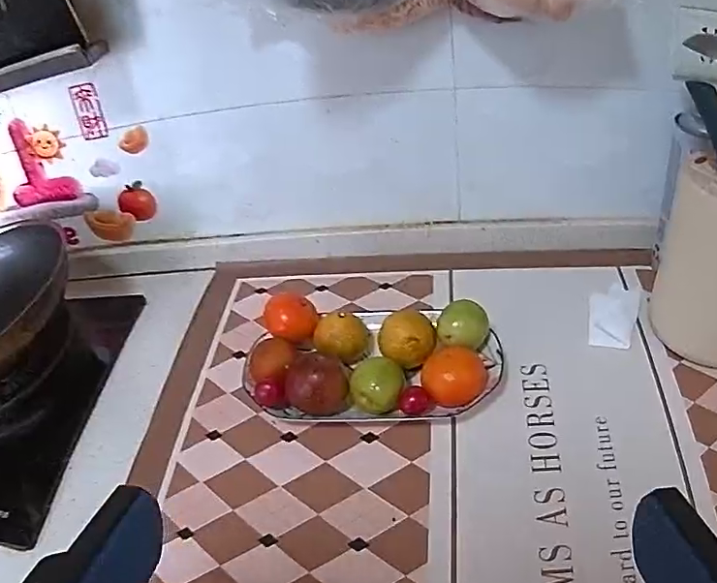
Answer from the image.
Q: How far does the surface at (440, 439) lie from the point of view of this shot (millimetres)?
A: 576
Q: Find the distance between the surface at (440, 439) and the surface at (282, 523). In millimetres, please.
A: 175
Q: At what distance from the camera does the surface at (697, 409) appear (millimetres)?
A: 548
Q: Please report the distance between the lens and the surface at (656, 347). In millimetres, please.
A: 627
Q: Tell me how far into the scene the surface at (282, 523) sits, measured from the camera. In millimetres, please.
A: 521
